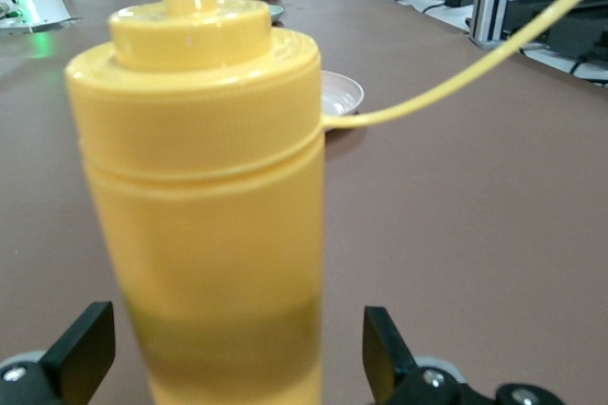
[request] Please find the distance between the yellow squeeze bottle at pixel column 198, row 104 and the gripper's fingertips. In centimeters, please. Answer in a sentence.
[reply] The straight-line distance between the gripper tips and the yellow squeeze bottle at pixel column 198, row 104 is 11.1 cm.
